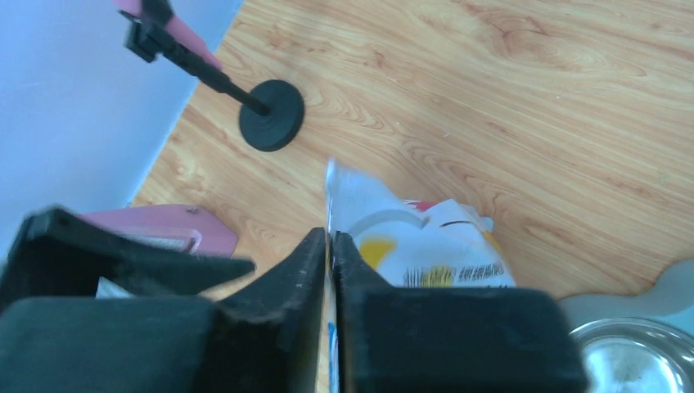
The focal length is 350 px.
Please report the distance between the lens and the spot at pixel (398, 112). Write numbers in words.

Four hundred fifty-nine millimetres

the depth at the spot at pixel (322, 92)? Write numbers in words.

Five hundred eight millimetres

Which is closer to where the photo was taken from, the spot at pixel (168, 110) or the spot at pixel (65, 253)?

The spot at pixel (65, 253)

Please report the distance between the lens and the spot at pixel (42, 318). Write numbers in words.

Thirty-three millimetres

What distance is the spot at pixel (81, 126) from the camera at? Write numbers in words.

Five hundred fifty-one millimetres

